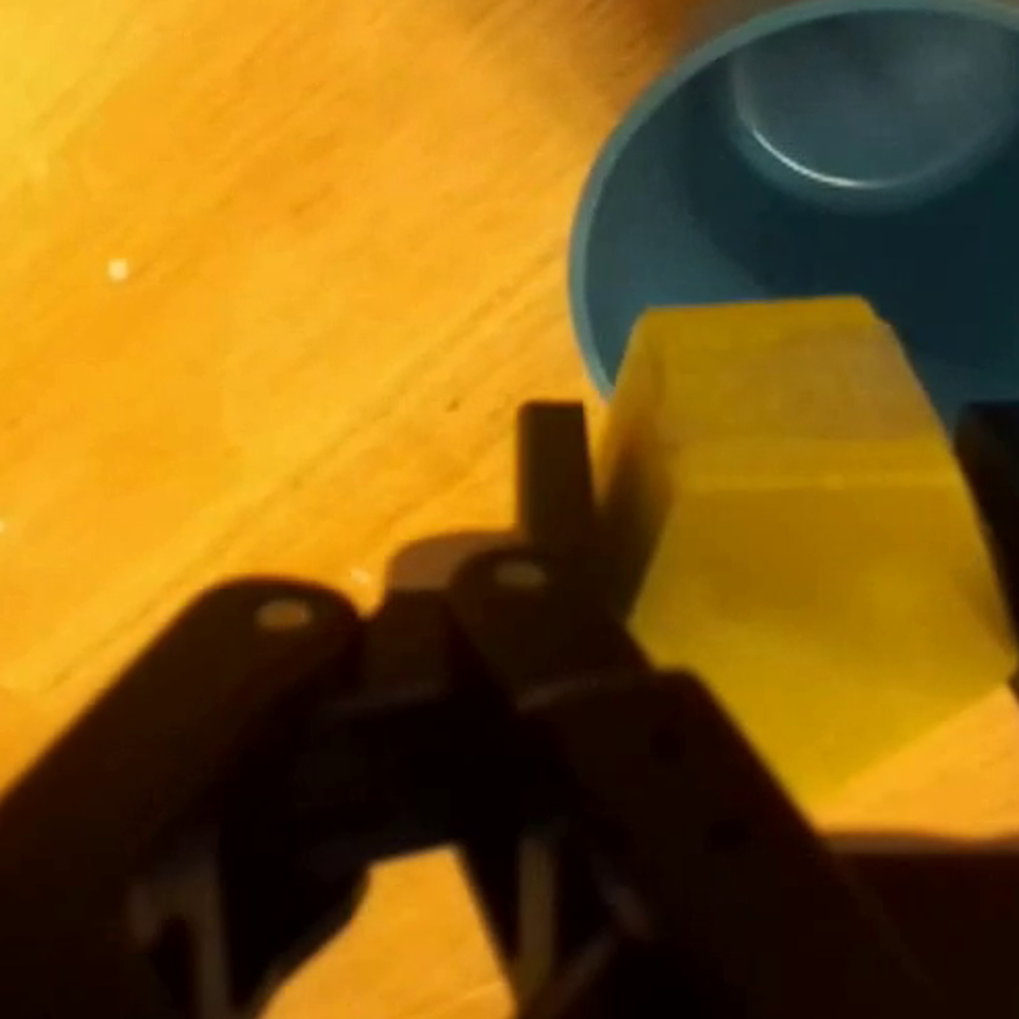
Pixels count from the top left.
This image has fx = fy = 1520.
How wide must the gripper open to fit around the yellow block (inches)? Digits only. Answer: 1.2
When you look at this photo, can you tell me which of the two, the yellow block or the blue cup, is positioned farther away from the camera that took it? Answer: blue cup
Along its longest axis, how long is the yellow block (inches)? Digits only. Answer: 1.9
